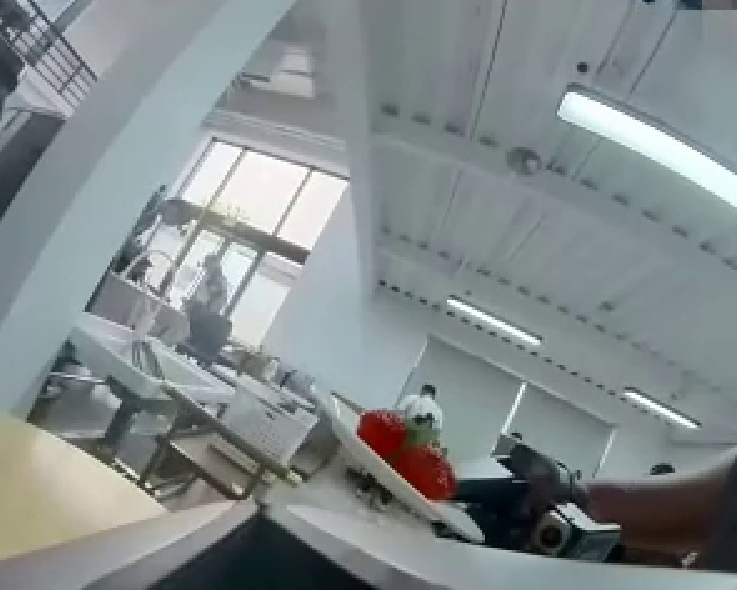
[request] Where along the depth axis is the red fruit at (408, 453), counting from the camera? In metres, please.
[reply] 0.22 m
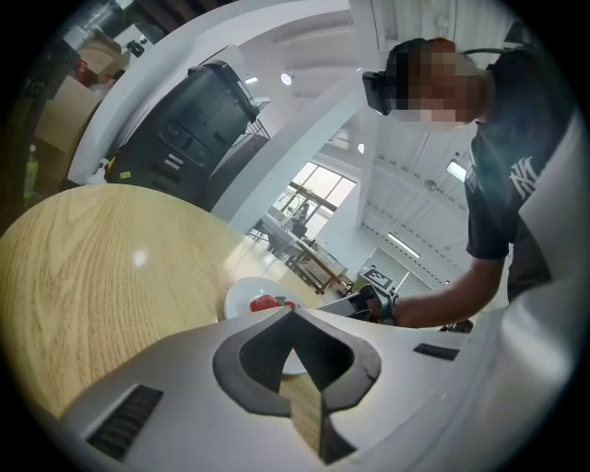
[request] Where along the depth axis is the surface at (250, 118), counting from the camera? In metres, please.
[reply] 0.72 m
